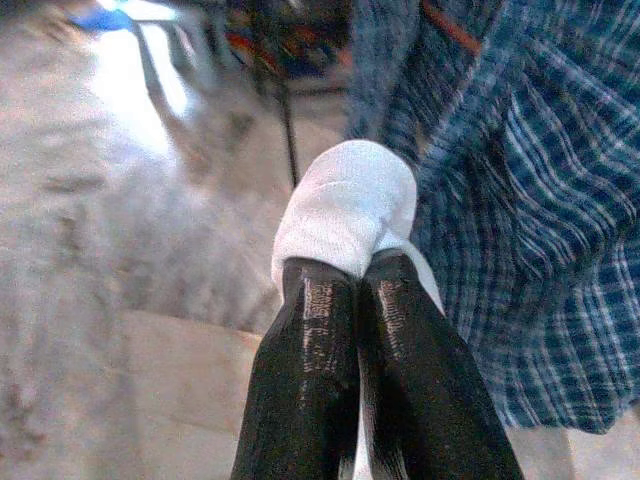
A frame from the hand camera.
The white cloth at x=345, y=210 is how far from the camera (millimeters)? 90
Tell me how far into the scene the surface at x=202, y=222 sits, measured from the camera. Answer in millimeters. 1044
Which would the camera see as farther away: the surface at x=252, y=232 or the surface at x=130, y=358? surface at x=252, y=232
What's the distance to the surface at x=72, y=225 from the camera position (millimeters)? 1037
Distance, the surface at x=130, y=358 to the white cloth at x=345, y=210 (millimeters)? 864
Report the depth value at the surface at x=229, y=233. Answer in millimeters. 1021
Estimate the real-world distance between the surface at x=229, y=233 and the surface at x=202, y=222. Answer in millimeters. 84
